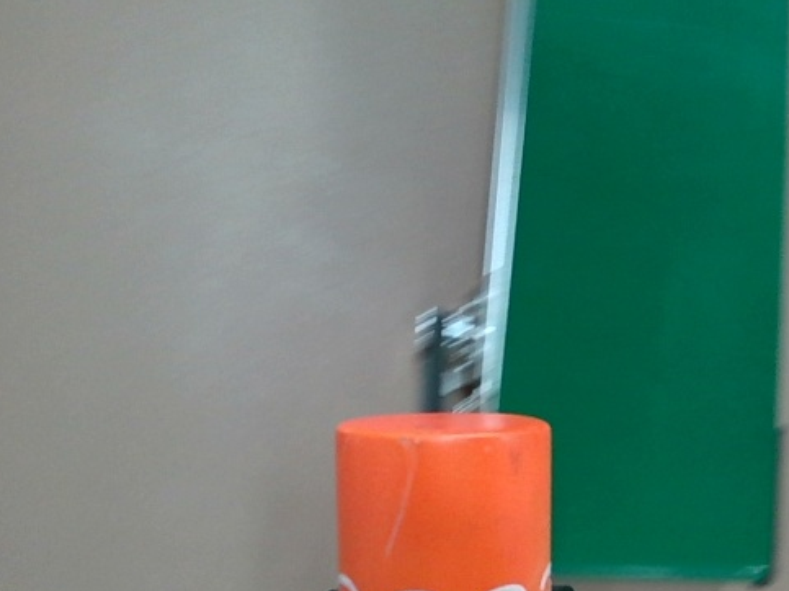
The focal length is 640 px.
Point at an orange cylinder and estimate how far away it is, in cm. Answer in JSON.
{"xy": [443, 493], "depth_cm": 11.3}
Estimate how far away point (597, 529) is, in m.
0.29
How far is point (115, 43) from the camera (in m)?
0.31
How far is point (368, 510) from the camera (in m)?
0.12
